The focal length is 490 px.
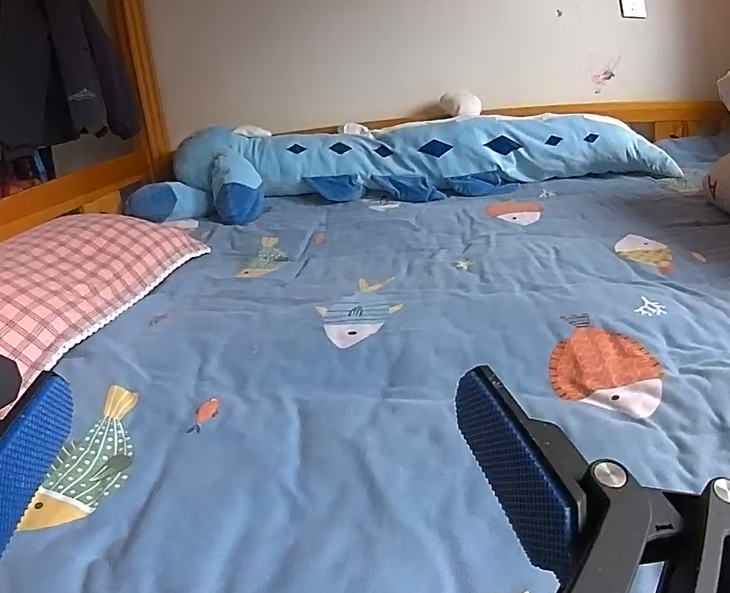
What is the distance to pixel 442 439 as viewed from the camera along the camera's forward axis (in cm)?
42.8

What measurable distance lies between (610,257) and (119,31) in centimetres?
144.7

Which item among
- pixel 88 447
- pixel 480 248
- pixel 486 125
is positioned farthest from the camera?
pixel 486 125

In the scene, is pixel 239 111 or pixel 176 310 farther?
pixel 239 111

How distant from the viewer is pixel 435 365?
1.797 ft

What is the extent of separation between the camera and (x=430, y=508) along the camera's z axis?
0.357 m

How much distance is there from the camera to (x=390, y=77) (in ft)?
4.250

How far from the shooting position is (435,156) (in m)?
1.173

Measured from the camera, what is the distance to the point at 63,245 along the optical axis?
0.732 meters

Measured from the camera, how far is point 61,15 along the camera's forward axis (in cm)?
91.9

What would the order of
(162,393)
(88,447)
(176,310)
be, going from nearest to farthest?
1. (88,447)
2. (162,393)
3. (176,310)

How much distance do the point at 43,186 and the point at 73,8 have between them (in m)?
0.517

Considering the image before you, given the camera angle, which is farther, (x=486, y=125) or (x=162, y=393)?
(x=486, y=125)

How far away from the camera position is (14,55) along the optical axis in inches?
35.26

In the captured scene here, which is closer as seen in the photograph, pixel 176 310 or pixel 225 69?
pixel 176 310

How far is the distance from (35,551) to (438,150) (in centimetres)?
114.2

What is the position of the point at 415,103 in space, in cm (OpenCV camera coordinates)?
(16.2, -54.3, 131.8)

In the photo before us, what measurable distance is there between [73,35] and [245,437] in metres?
1.142

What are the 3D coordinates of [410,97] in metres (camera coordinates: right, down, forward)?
(0.146, -0.561, 1.313)

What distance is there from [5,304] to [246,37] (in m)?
1.108

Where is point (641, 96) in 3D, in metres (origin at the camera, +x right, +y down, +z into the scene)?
(0.882, -0.556, 1.223)

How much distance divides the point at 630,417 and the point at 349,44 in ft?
4.034

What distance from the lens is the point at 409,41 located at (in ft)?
4.091
